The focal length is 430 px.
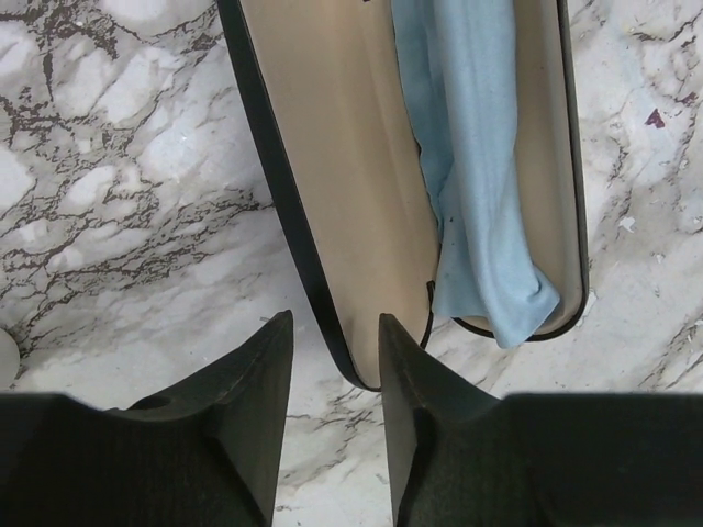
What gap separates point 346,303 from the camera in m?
0.143

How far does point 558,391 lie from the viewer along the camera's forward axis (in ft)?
0.732

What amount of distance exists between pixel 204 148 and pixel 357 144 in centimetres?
5.9

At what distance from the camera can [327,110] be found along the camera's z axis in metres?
0.144

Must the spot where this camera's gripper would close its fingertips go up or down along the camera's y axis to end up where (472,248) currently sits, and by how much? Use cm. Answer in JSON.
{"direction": "up", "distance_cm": 2.6}

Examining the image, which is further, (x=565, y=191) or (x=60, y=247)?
(x=60, y=247)

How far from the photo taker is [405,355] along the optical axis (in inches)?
4.02

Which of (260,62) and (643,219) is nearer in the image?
(260,62)

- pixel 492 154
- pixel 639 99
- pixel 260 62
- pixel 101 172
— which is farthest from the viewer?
pixel 639 99

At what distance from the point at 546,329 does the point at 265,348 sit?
109mm

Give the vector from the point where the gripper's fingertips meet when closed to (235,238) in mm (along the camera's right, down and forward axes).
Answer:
(-42, -31, 27)

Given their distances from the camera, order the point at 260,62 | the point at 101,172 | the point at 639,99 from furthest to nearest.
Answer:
the point at 639,99, the point at 101,172, the point at 260,62

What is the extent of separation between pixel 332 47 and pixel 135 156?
8.3 centimetres

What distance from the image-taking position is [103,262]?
0.171m

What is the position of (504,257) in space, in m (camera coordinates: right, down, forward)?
(0.055, -0.004, 0.157)

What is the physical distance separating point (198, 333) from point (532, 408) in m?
0.174

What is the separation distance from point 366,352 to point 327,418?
74mm

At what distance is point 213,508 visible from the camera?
0.223 feet

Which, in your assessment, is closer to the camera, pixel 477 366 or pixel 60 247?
pixel 60 247

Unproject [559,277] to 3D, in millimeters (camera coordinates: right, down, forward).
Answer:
(74, 3, 156)

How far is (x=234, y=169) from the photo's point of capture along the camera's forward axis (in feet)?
0.551

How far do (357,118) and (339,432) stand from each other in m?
0.146

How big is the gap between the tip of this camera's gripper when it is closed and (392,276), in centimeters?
3.1

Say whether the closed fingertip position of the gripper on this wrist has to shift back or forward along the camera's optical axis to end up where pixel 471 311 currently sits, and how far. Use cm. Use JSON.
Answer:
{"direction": "forward", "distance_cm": 1.9}

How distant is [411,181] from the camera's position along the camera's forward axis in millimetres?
173

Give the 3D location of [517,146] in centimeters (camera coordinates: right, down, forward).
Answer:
(5.6, -4.2, 14.7)

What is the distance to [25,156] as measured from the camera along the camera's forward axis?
15.6cm
